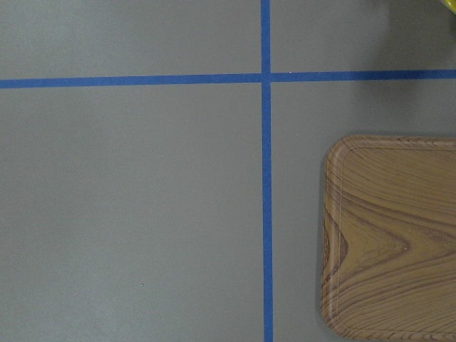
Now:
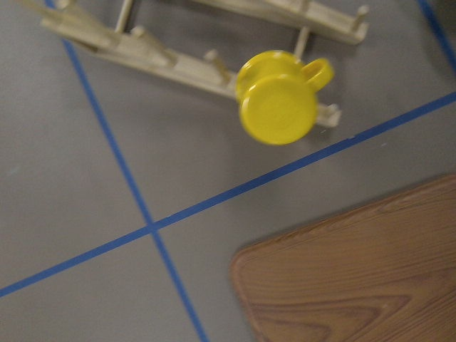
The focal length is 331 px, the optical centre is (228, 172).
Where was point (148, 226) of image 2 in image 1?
[263, 74]
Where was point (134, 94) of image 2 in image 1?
out of view
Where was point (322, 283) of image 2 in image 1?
[423, 198]
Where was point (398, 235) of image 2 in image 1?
out of view
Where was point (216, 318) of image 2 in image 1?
[291, 195]
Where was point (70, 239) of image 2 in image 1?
[170, 50]
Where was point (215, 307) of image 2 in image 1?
[296, 184]
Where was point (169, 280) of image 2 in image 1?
[259, 137]
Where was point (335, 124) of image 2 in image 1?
out of view
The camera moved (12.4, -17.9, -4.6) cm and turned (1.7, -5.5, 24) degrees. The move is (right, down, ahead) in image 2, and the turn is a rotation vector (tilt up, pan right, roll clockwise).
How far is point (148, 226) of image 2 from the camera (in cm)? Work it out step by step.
In image 1: (263, 74)
Lens distortion: small
Corrected for the turn = (263, 74) rotated by (-1.7, 5.5, -24) degrees = (253, 71)
Parallax in y = 71 - 226 = -155 px
Pixels from centre = 71 - 172 = -101 px
Depth = (focal length * move down - pixels from centre * move ahead) / parallax = (331 * (-17.9) - (-101) * (-4.6)) / (-155) = (-5924.9 - 464.6) / (-155) = -6389.5 / (-155) = 41.2 cm
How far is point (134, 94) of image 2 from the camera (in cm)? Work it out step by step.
In image 1: out of view, so can't triangulate
Estimated depth ~ 40.6 cm
